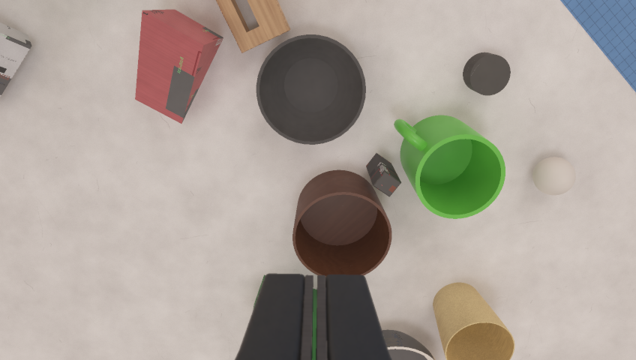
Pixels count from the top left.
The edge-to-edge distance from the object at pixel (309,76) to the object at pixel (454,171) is 33mm.
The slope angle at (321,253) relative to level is 87°.
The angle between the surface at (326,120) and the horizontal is 49°.
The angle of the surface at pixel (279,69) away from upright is 43°.
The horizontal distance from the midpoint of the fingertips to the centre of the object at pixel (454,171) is 153mm.
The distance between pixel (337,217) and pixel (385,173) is 95mm.
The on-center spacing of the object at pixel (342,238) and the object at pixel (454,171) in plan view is 122mm.
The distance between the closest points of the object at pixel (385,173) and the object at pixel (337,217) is 10mm.
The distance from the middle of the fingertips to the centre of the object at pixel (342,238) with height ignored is 142mm.
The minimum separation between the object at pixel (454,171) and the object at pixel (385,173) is 9mm.
